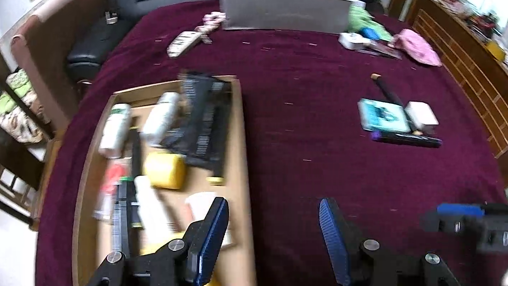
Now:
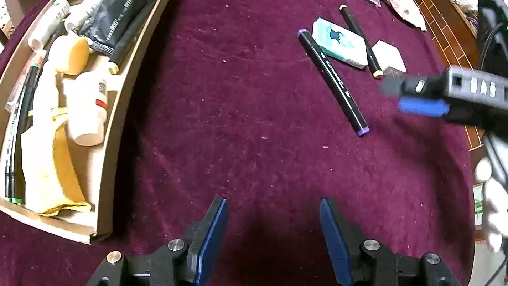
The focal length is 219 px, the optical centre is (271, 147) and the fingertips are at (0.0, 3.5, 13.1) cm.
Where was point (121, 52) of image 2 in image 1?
[221, 165]
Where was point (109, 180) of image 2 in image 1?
[253, 275]
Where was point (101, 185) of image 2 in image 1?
[248, 279]
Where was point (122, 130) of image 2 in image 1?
[252, 234]
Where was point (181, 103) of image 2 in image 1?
[286, 202]
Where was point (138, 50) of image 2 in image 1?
[240, 163]
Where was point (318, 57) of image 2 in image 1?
[374, 139]
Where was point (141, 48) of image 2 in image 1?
[242, 161]
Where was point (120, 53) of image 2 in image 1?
[220, 166]
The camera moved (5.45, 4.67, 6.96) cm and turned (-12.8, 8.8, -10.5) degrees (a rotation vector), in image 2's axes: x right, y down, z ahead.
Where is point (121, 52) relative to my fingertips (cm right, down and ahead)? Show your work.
Same point in image 1: (221, 165)
Lens distortion: too large to triangulate
Depth ~ 16.5 cm
Right of the camera ~ -15.0 cm
Down from the camera ~ -9.5 cm
From the fingertips = (right, down, depth) - fingertips = (-15.0, -9.5, 16.5) - (0.0, 3.5, 13.1) = (-15.0, -13.0, 3.4) cm
If I closed now, would that point be between the fingertips? no
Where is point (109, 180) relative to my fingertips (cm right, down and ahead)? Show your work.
Same point in image 1: (253, 275)
Lens distortion: too large to triangulate
Depth ~ 12.8 cm
Right of the camera ~ -12.0 cm
Down from the camera ~ 2.4 cm
From the fingertips = (right, down, depth) - fingertips = (-12.0, 2.4, 12.8) - (0.0, 3.5, 13.1) = (-12.0, -1.1, -0.3) cm
If I closed now, would that point be between the fingertips? no
